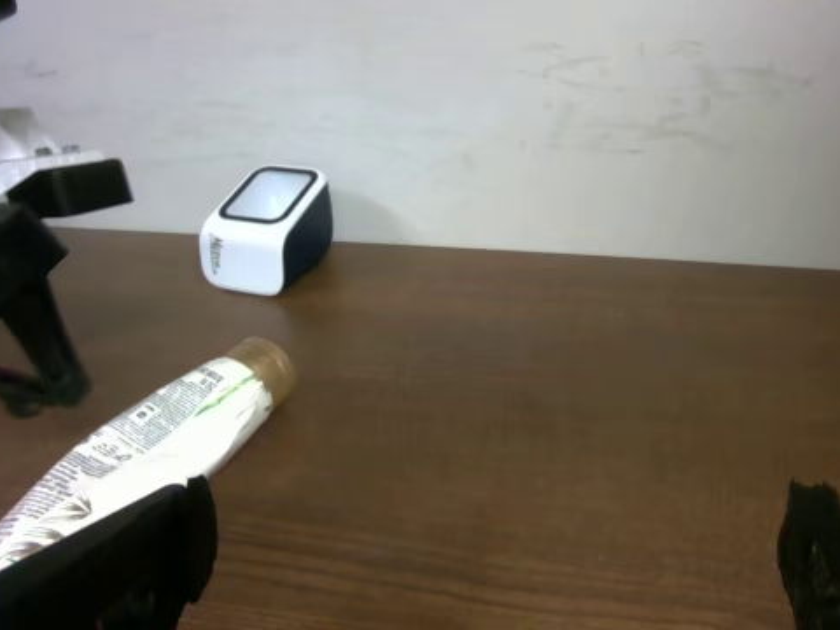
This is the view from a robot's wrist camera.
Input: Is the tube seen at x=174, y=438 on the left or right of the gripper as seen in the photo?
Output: left
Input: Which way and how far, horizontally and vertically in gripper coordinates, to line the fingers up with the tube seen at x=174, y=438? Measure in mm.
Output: Move the gripper 166 mm to the left and 116 mm down.
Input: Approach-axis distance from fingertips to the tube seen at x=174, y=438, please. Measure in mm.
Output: Still 175 mm.
